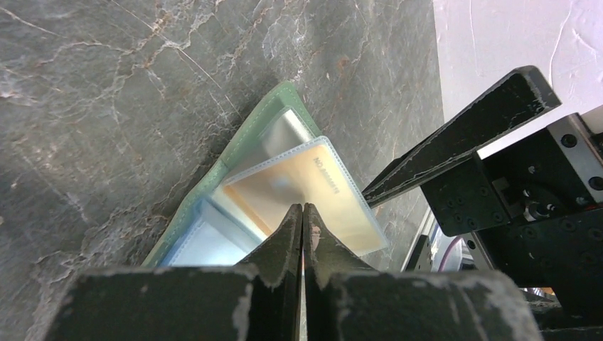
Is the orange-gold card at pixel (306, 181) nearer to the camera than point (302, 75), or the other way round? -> the orange-gold card at pixel (306, 181)
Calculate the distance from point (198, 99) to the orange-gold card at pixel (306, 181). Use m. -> 0.062 meters
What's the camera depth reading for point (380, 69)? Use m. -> 0.290 meters
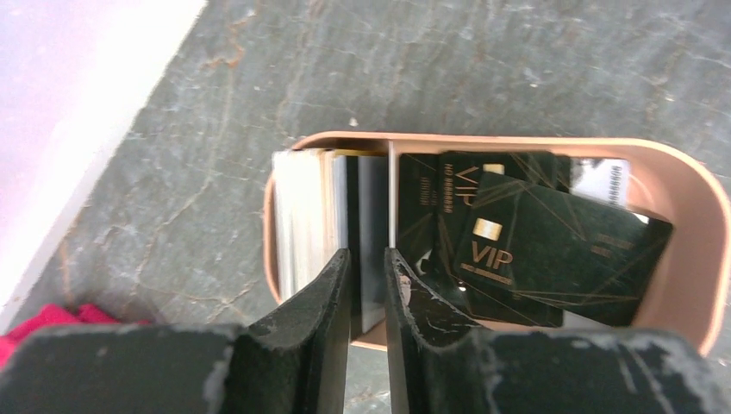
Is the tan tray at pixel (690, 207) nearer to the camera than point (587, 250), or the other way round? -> the tan tray at pixel (690, 207)
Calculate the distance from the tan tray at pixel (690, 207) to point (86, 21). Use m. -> 0.322 meters
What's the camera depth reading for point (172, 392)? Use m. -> 0.030 meters
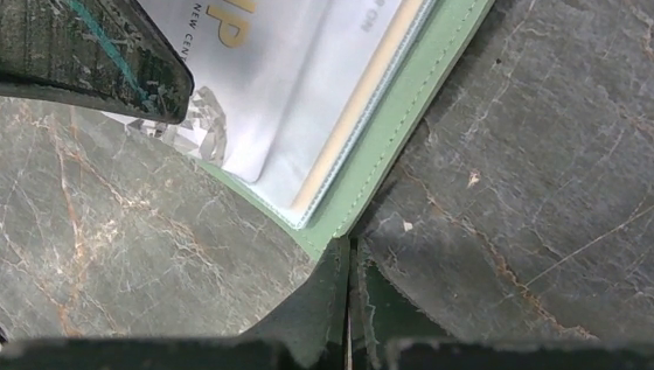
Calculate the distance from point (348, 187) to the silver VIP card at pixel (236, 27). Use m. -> 0.056 meters
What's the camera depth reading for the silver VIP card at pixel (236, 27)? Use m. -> 0.145 meters
